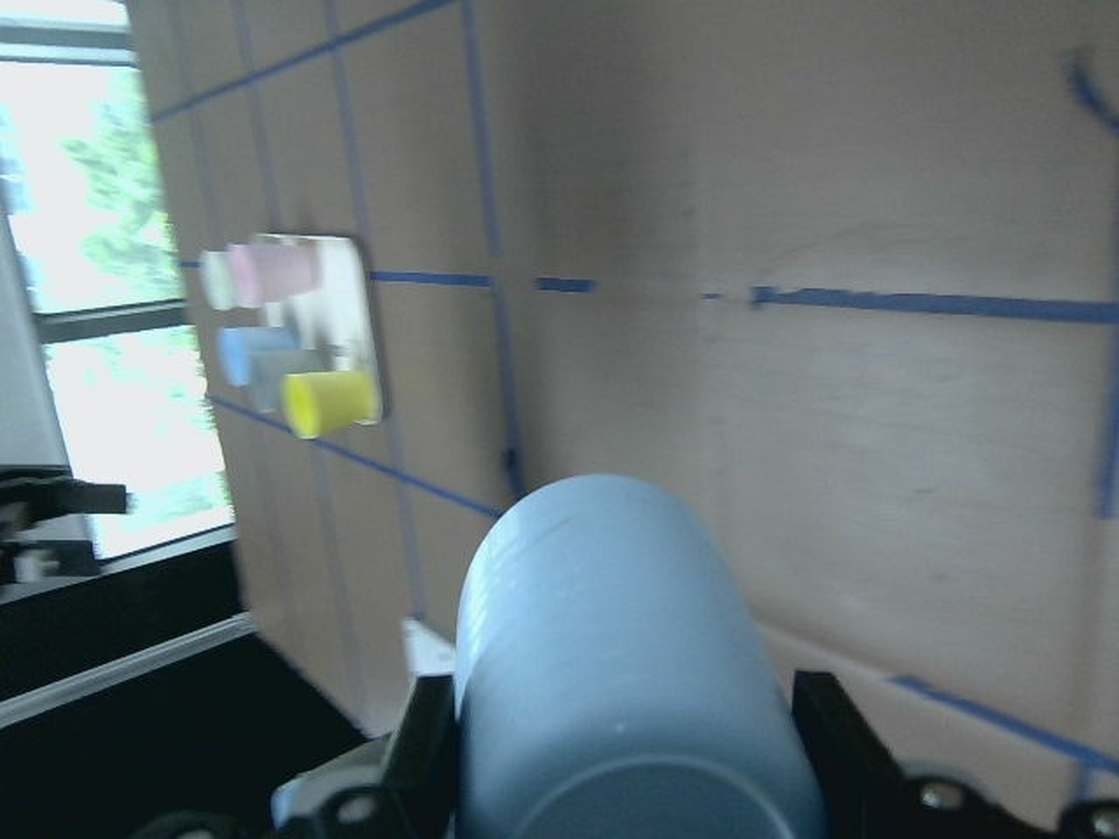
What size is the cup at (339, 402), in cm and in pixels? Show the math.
Actual size ≈ 11.0 cm
Endpoints: (284, 407), (380, 400)
Size in the image = sqrt((380 - 284)^2 + (407 - 400)^2) = 96 px
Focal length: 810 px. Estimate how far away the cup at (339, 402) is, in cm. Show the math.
Depth = focal length * actual size / size in the image = 810 * 11.0 / 96 = 92.8 cm
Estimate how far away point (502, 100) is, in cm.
66.5
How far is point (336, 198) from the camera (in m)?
0.929
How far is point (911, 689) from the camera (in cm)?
50.4
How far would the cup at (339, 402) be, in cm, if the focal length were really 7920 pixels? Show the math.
Depth = focal length * actual size / size in the image = 7920 * 11.0 / 96 = 907.5 cm
